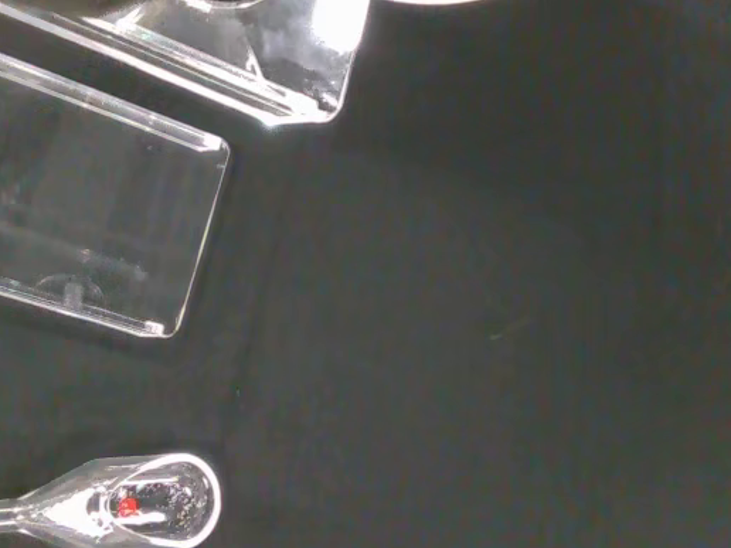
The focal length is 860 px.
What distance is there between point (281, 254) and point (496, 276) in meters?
0.114

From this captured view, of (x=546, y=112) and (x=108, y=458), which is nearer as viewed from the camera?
(x=108, y=458)

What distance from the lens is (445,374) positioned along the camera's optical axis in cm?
41.0

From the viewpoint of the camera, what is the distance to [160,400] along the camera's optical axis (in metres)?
0.353

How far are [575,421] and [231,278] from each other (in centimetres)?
18.5

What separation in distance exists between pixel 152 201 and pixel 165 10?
7.52 inches

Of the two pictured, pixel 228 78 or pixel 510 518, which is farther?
pixel 510 518

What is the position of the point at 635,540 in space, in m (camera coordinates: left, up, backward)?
(-0.131, -0.130, -0.426)

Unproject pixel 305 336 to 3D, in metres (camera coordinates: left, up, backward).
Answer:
(0.027, -0.028, -0.387)

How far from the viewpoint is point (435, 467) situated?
0.394 metres

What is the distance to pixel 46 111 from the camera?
36.8 centimetres

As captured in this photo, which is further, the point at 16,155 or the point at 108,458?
the point at 16,155

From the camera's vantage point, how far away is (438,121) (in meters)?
0.452

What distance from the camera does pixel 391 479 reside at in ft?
1.259

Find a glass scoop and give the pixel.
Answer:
(108, 507)

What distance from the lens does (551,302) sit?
448 mm

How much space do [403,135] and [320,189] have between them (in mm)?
58

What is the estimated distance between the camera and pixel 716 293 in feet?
1.625
